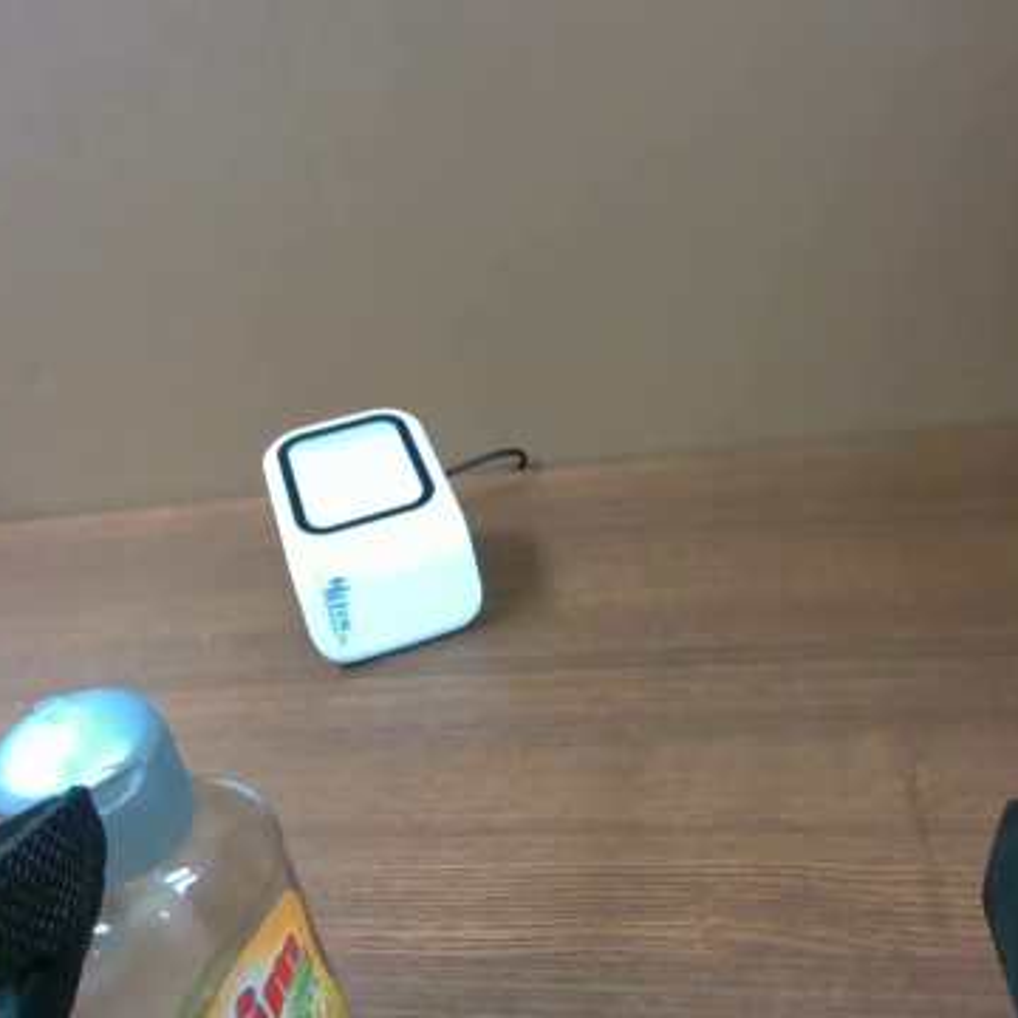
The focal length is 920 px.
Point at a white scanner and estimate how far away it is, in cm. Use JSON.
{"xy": [374, 535], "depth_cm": 45.1}
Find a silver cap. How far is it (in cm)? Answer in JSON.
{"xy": [91, 739], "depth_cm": 16.0}
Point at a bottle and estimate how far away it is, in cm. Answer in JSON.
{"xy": [205, 948], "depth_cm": 16.9}
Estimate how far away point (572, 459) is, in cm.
63.2
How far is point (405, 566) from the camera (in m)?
0.45
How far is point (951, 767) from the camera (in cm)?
33.7
